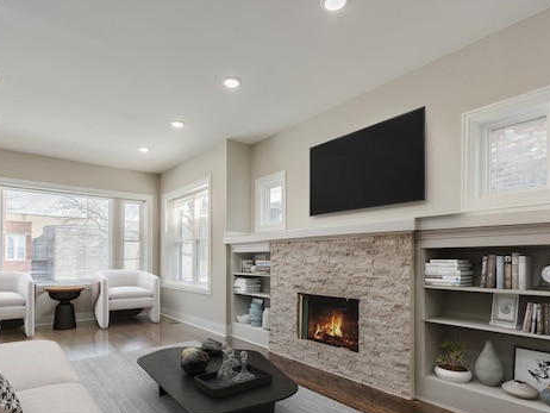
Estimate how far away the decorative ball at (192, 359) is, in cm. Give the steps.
Edges: (194, 346), (194, 375)
Physical span ≈ 18.7 cm
Apparent span = 375 − 346 = 29 px
Focal length ≈ 340 px
Distance = focal length × physical span ÷ apparent span = 340 × 18.7 ÷ 29 = 219.2 cm
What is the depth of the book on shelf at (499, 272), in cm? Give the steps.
Edges: (500, 255), (499, 289)
Physical span ≈ 22.6 cm
Apparent span = √((500 − 499)² + (289 − 255)²) = 34 px
Distance = focal length × physical span ÷ apparent span = 340 × 22.6 ÷ 34 = 226.0 cm
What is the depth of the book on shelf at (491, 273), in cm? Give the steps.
Edges: (492, 254), (490, 288)
Physical span ≈ 22.9 cm
Apparent span = √((492 − 490)² + (288 − 254)²) = 34 px
Distance = focal length × physical span ÷ apparent span = 340 × 22.9 ÷ 34 = 229.0 cm
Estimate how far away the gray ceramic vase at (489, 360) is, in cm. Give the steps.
Edges: (484, 344), (502, 382)
Physical span ≈ 29.0 cm
Apparent span = √((502 − 484)² + (382 − 344)²) = 42 px
Distance = focal length × physical span ÷ apparent span = 340 × 29.0 ÷ 42 = 234.8 cm
